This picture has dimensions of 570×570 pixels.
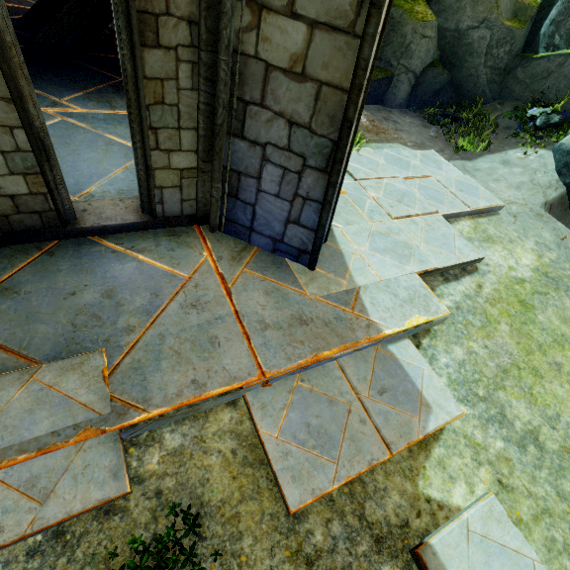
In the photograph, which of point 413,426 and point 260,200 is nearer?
point 413,426

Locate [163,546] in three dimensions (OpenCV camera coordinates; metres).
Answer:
(-0.86, 1.86, 2.17)

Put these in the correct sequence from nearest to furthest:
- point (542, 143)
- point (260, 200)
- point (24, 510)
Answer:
point (24, 510) < point (260, 200) < point (542, 143)

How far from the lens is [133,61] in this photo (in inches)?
108

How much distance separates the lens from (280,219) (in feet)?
12.4

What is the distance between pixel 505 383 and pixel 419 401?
55.3 inches

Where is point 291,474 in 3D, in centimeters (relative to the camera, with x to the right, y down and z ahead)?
(5, 162, 264)

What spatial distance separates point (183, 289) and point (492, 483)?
3.70m

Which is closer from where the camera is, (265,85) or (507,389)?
(265,85)

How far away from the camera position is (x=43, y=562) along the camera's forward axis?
6.63 ft

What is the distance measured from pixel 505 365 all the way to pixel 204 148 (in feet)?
14.9

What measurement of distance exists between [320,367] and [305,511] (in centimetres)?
130

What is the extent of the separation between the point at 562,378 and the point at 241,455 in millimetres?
4355

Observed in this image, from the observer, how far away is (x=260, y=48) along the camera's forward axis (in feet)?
8.94

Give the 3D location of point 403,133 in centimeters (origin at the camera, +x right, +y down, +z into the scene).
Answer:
(322, -413, 886)

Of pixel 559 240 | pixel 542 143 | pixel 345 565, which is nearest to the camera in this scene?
pixel 345 565

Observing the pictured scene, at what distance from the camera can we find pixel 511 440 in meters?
3.41

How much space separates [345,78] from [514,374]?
398 cm

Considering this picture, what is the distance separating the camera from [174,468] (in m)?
2.54

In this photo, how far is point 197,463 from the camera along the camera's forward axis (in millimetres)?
2600

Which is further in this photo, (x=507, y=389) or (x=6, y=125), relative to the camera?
(x=507, y=389)

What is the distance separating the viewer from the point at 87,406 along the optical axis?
2.50 metres

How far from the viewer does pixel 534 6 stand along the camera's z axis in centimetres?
915
